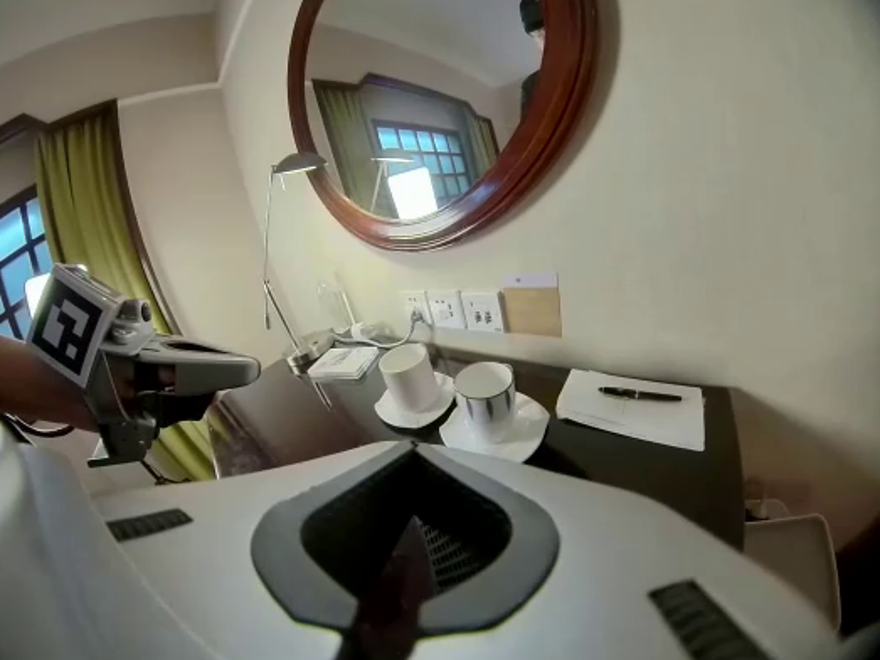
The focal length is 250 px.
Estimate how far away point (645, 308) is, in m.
0.29
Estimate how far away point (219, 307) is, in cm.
112.5
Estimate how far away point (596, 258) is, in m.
0.32
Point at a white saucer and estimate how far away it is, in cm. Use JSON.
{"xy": [524, 436], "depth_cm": 30.8}
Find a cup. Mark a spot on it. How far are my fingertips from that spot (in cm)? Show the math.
Where the fingertips would meet: pixel (397, 430), depth ≈ 10.7 cm
Cup: pixel (483, 386), depth ≈ 30.1 cm
Forward = object depth - fingertip depth = 30.1 - 10.7 = 19.4 cm
Right of the fingertips ≈ 9.4 cm
Down from the fingertips ≈ 4.0 cm
Straight-line distance = √(forward² + right² + down²) = √(19.4² + 9.4² + 4.0²) = 21.9 cm
